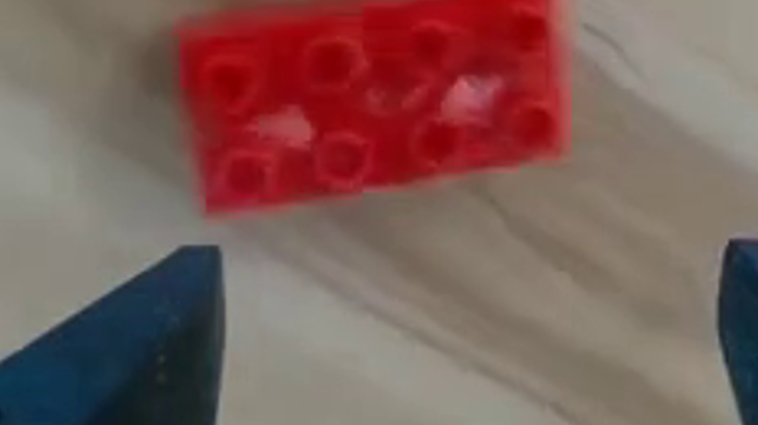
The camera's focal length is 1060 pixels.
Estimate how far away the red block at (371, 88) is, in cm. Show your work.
Physical span ≈ 6.7 cm
Edge pixels: (184, 119), (571, 56)
Apparent span = sqrt((571 - 184)^2 + (119 - 56)^2) = 392 px
Distance = focal length * physical span / apparent span = 1060 * 6.7 / 392 = 18.1 cm
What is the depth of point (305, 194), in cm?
18.5
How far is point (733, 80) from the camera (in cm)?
21.5
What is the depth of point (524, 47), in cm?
18.3
